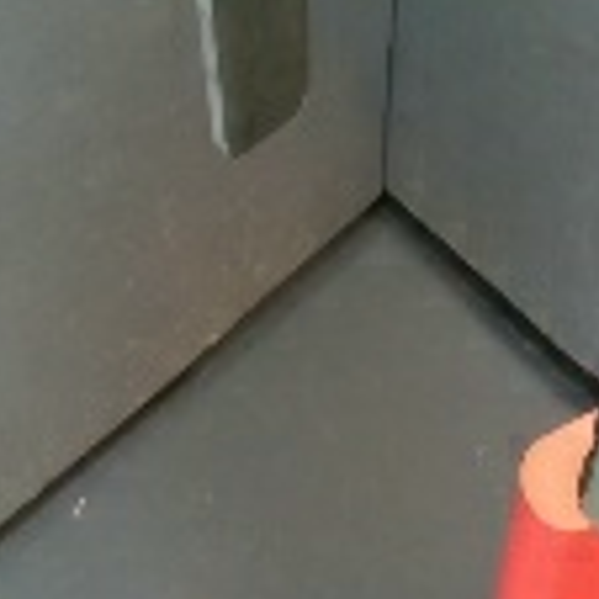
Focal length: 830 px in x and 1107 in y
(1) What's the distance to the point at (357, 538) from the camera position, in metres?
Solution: approx. 0.323 metres
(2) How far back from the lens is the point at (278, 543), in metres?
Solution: approx. 0.325 metres
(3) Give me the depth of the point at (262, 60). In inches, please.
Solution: approx. 6.7 inches
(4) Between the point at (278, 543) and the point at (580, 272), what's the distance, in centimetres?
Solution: approx. 15.6 centimetres
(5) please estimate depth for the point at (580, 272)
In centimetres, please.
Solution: approx. 35.5 centimetres
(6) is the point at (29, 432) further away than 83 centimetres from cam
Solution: no
